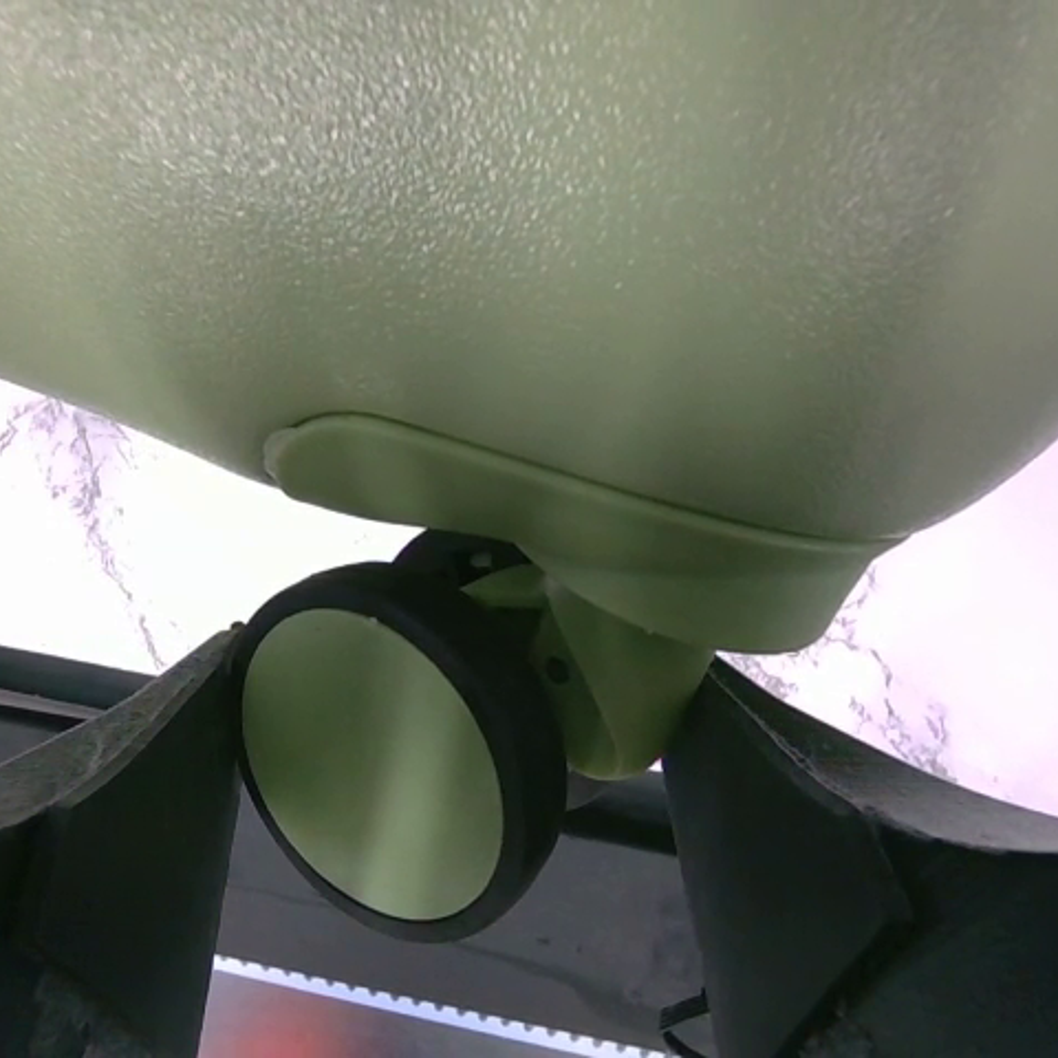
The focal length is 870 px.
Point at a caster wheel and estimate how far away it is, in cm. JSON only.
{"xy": [404, 765], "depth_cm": 11.3}
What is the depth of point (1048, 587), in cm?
29.0
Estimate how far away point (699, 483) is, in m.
0.08
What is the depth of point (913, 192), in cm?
6.0
